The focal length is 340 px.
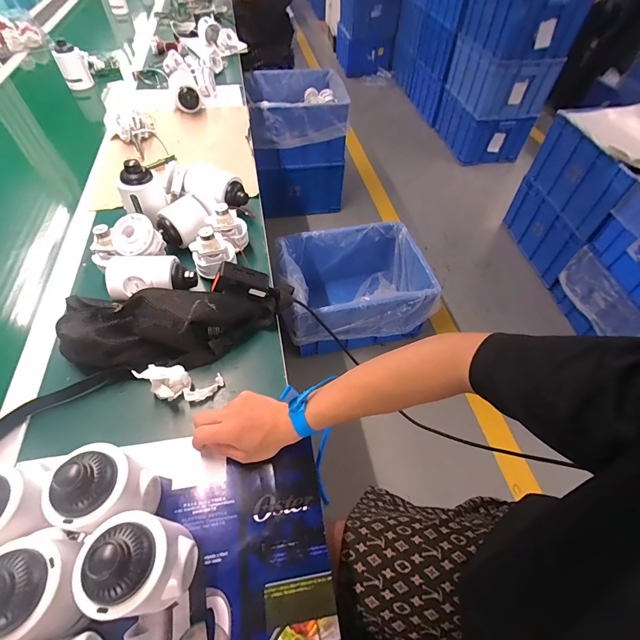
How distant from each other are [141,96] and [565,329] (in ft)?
5.758

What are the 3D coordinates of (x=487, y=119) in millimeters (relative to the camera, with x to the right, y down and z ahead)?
(886, -1064, 1807)

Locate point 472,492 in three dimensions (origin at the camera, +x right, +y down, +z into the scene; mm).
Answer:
(449, 509, 1006)

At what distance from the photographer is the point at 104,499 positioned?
1.044 feet

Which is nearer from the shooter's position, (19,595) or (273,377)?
(19,595)

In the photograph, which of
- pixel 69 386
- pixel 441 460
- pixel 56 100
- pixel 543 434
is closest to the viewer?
pixel 543 434

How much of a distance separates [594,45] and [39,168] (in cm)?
254.5

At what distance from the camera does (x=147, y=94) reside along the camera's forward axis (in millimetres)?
1030

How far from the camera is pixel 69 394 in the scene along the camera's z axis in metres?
0.484

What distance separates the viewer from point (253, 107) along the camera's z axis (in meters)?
1.378

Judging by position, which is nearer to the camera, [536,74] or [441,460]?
[441,460]

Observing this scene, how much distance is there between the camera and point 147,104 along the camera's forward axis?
0.990 m

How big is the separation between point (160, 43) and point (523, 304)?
175.5 centimetres

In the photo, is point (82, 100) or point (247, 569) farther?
point (82, 100)

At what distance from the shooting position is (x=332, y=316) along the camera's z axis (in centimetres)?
119.8

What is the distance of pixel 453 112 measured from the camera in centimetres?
200.3

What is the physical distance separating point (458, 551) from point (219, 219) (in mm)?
617

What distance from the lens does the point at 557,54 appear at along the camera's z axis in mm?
1343

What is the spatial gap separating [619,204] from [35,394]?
1473 mm

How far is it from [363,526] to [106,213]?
30.00 inches

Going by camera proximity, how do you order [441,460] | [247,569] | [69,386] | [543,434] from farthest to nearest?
[441,460] → [69,386] → [247,569] → [543,434]

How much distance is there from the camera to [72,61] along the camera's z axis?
3.313 feet

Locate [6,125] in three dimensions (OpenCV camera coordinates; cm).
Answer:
(-113.8, -70.7, 123.7)
